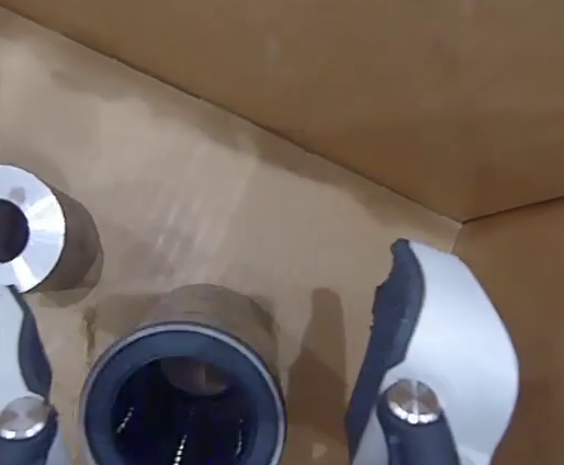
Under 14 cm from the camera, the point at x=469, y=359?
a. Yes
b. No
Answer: a. Yes
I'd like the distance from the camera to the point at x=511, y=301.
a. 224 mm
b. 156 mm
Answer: b. 156 mm
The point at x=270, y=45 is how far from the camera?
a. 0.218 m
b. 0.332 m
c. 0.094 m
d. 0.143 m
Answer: d. 0.143 m
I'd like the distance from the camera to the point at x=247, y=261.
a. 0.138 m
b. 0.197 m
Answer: b. 0.197 m
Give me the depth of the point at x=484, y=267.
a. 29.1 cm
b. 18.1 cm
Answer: b. 18.1 cm
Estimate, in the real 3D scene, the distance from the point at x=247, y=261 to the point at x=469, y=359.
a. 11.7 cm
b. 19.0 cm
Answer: a. 11.7 cm
